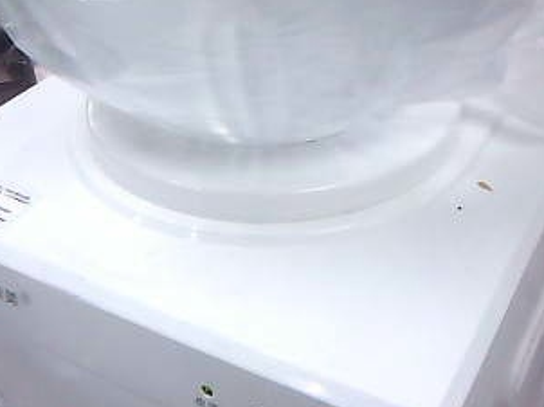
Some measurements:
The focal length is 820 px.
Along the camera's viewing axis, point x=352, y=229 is 36 centimeters out.
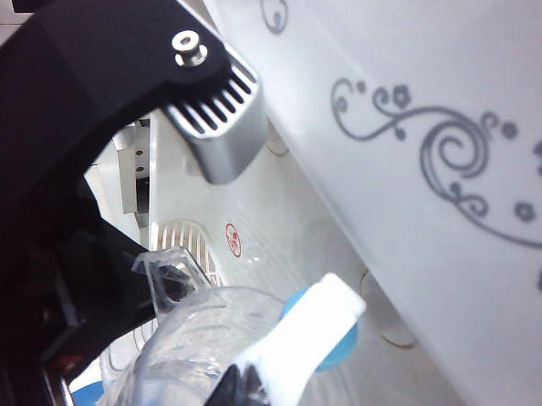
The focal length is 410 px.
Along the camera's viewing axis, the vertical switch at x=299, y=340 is 10 centimeters out.
